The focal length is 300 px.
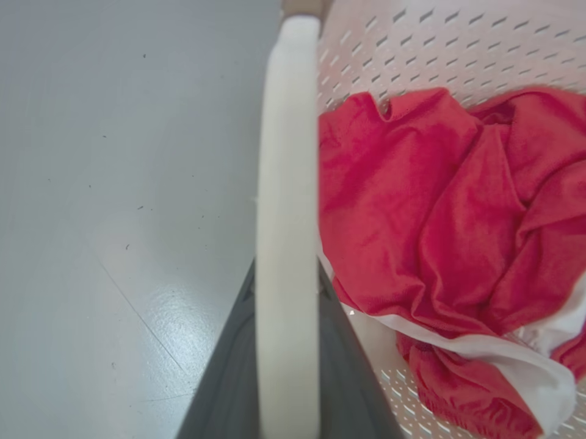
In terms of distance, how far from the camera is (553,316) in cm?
14.5

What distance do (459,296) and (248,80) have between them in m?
0.19

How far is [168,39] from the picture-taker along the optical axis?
7.31 inches

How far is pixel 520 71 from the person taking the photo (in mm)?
153

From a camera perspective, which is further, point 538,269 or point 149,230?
point 149,230

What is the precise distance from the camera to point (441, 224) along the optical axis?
0.577ft

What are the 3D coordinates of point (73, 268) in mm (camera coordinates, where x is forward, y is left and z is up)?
(183, 138, -31)

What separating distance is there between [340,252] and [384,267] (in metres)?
0.03

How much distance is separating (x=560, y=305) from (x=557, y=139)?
0.287ft

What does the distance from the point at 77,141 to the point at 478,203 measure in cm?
24.3

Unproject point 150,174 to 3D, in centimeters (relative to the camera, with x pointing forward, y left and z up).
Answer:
(19.0, 9.3, 2.9)

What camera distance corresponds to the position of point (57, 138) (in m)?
0.17

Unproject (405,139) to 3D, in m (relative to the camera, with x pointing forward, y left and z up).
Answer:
(0.175, -0.067, 0.048)

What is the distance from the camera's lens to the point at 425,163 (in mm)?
179

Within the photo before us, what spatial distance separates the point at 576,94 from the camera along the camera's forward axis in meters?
0.16

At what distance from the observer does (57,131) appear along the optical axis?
175 millimetres

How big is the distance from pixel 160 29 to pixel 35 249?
0.525 feet

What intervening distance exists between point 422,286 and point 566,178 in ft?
0.31

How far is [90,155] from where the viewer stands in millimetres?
180

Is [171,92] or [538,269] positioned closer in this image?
[538,269]
